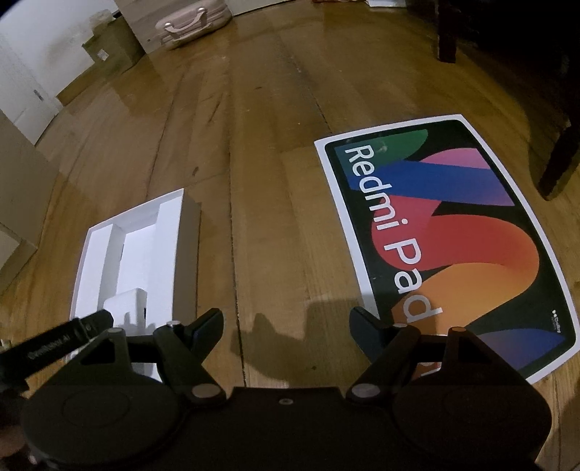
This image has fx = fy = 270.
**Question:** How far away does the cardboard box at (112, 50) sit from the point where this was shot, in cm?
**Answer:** That's 74.5 centimetres.

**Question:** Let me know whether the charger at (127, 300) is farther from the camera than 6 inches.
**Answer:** Yep

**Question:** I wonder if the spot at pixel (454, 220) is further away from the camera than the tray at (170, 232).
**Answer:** Nope

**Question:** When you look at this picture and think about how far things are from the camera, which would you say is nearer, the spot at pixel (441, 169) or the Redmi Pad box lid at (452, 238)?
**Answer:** The closer one is the Redmi Pad box lid at (452, 238).

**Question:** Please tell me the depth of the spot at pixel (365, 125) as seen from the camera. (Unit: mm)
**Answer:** About 296 millimetres from the camera.

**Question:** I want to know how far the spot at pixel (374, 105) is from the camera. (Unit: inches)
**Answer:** Somewhere near 12.3 inches.

